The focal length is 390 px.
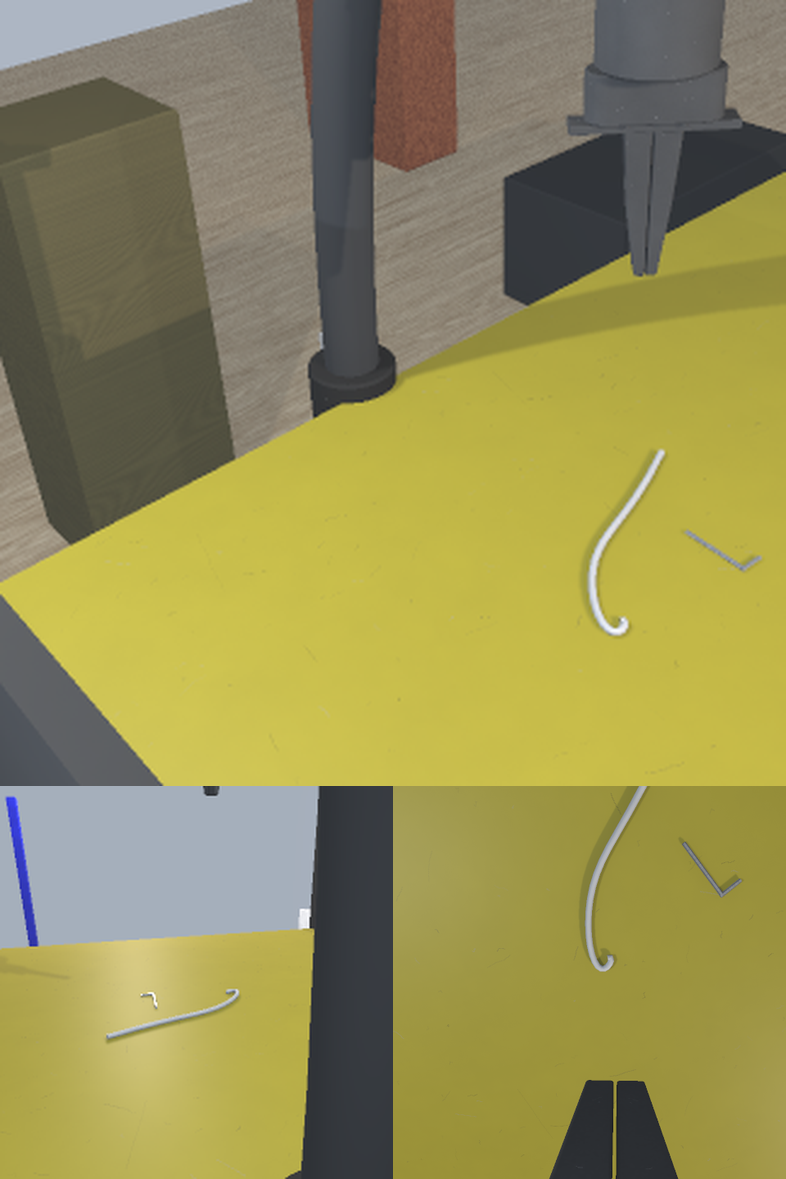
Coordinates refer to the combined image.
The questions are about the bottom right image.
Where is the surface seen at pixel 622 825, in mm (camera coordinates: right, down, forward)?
(28, -133, 330)

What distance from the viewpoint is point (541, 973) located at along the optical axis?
388 mm

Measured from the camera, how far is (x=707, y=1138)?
1.471ft

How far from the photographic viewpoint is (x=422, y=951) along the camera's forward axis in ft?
1.266

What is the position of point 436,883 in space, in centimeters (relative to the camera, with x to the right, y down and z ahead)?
(-13.9, -8.9, 36.2)

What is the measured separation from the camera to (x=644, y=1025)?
0.402 meters

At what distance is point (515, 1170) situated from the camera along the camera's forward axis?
1.570 ft

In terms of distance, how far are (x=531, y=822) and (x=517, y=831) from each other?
1.4 cm

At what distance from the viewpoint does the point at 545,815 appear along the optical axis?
0.337m

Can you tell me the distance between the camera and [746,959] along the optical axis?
0.371m

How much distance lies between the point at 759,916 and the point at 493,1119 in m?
0.357

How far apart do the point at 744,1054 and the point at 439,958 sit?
0.324 metres

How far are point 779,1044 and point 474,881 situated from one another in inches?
13.52

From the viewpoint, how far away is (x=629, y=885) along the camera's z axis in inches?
13.90

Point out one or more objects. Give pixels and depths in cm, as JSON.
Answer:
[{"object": "hex key", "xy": [707, 874], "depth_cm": 34.3}]
